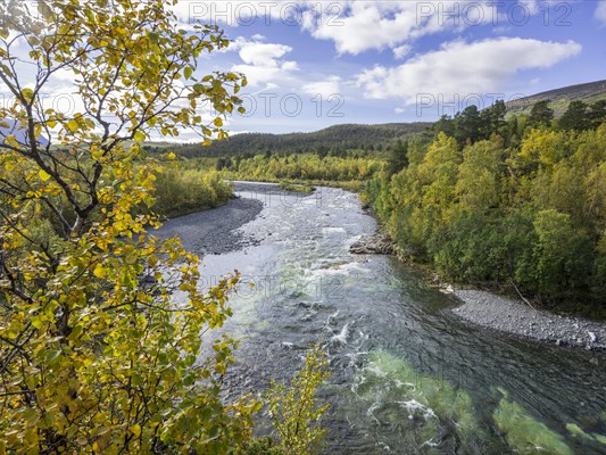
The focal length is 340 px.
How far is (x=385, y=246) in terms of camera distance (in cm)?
3746

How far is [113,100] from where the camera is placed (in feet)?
12.3

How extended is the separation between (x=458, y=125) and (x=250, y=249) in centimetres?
3899

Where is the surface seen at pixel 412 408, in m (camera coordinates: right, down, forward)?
(4.47, 7.44, 14.14)

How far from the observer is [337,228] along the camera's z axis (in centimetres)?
4782

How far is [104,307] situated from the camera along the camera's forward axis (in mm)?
3270

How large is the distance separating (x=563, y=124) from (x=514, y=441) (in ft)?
149

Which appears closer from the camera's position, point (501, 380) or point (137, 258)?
point (137, 258)

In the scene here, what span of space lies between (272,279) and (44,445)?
25.3m

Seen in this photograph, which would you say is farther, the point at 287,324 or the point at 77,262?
the point at 287,324

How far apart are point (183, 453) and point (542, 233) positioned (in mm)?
27801

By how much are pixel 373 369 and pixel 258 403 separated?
1471cm

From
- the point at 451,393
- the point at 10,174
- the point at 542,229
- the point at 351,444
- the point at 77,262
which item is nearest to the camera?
the point at 77,262

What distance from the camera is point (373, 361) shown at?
17.4 metres

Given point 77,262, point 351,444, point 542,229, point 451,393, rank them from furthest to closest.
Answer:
1. point 542,229
2. point 451,393
3. point 351,444
4. point 77,262

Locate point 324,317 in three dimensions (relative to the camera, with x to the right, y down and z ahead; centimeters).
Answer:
(136, 576, 2192)

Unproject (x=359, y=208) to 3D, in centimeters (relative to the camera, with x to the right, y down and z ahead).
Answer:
(1095, -362, 6654)

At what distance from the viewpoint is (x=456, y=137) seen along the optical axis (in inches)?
2136

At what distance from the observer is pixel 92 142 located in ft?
11.7

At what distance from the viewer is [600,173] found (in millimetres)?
27713

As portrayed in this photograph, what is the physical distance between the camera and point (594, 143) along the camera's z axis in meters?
34.0

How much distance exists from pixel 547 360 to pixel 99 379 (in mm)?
21028
